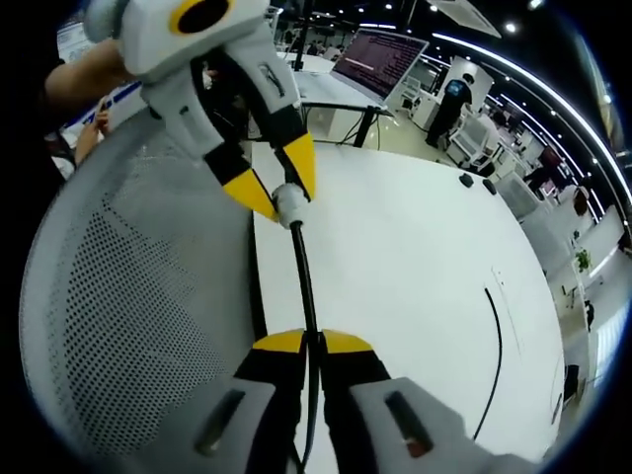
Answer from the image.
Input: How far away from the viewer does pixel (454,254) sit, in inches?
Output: approximately 15.7 inches
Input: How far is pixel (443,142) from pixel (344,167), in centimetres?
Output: approximately 345.9 centimetres
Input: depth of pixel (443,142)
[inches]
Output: approximately 109.9 inches
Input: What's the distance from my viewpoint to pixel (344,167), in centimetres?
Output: approximately 47.9 centimetres
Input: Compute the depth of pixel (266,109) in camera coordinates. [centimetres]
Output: approximately 10.1 centimetres
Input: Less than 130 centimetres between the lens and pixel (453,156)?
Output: no
